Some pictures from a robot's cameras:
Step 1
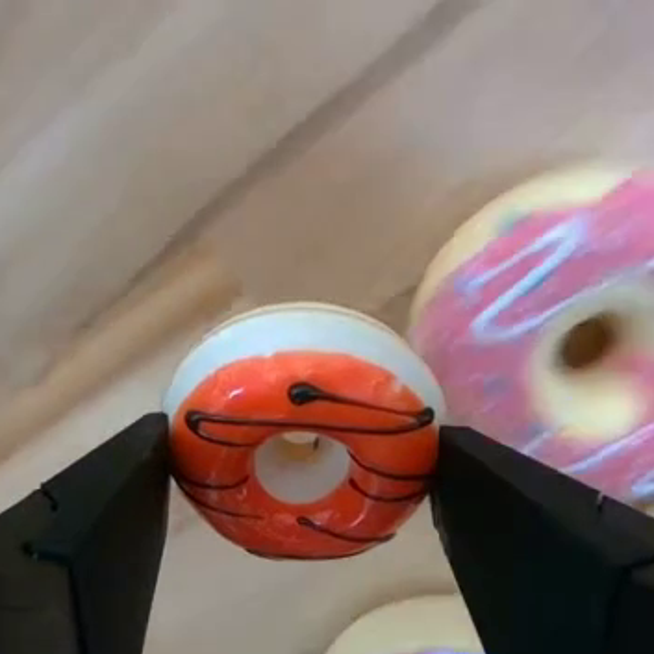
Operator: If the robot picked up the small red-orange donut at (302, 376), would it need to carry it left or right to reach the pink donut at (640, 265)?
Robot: right
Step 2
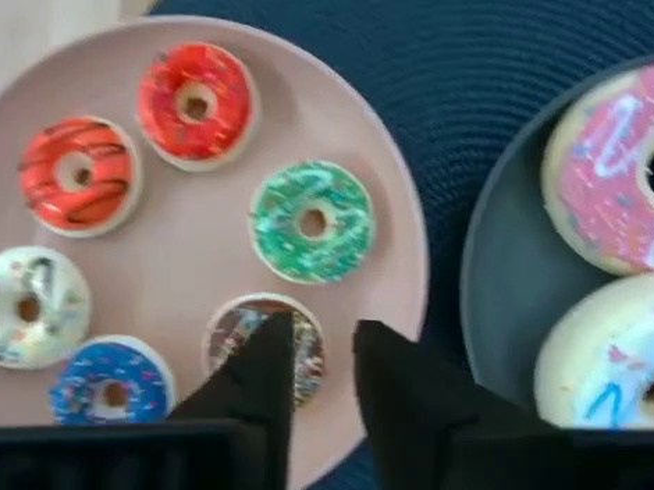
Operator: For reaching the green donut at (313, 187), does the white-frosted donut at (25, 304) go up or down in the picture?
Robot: up
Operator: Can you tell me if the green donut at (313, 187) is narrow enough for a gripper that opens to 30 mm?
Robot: No.
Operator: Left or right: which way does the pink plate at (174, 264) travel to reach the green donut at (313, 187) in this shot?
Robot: right
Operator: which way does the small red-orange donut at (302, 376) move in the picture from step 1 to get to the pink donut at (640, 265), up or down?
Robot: up
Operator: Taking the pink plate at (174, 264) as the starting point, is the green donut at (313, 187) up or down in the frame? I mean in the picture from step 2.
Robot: up
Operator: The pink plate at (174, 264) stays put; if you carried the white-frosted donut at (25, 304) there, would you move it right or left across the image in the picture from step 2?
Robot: right
